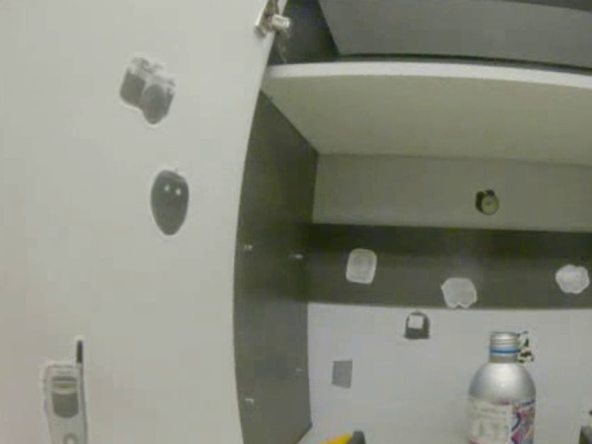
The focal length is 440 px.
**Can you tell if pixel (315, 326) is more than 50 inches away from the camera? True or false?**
false

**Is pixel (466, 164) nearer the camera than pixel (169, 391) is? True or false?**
false

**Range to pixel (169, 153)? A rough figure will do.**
approx. 10 inches

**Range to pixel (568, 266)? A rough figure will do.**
approx. 19 inches

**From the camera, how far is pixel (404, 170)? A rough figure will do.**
approx. 23 inches

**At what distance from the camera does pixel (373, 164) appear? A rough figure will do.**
approx. 23 inches

